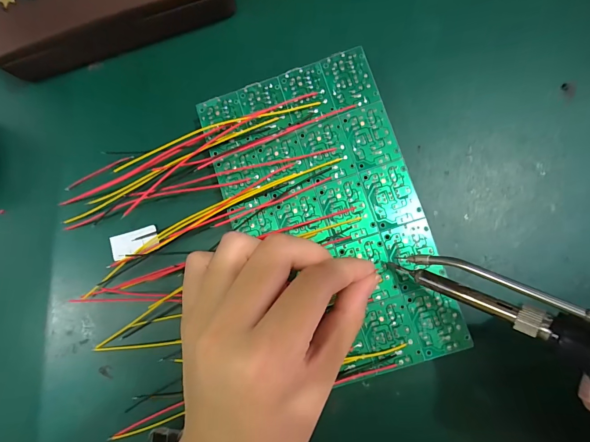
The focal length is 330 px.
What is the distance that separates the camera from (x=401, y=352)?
16.9 cm

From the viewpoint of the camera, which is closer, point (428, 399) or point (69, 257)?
point (428, 399)

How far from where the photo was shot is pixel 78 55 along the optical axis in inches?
8.07

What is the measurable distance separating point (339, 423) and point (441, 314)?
0.277 feet

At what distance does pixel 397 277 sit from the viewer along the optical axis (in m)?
0.174

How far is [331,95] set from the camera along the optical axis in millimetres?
186

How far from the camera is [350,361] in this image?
17.1 cm

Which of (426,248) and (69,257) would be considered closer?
(426,248)

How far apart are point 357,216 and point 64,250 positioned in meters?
0.186

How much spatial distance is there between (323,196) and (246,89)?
0.077 m

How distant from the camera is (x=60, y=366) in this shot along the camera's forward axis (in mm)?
200

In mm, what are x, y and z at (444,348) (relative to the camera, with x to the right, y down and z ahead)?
(77, 66, 167)

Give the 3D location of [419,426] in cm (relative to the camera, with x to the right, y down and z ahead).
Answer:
(7.0, 11.5, 18.2)

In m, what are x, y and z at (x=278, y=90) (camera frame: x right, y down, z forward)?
(-0.009, -0.076, 0.189)

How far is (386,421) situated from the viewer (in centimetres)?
18.4

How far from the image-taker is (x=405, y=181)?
177mm

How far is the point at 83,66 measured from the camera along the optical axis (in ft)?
0.711

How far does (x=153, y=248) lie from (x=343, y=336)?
12.3 cm

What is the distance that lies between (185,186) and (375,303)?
4.98 inches

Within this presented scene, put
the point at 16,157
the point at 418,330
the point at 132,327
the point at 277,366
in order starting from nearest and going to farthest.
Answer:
the point at 277,366 → the point at 418,330 → the point at 132,327 → the point at 16,157

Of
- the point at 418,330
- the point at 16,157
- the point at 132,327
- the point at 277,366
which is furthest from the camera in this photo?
the point at 16,157

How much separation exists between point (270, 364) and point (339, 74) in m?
0.157
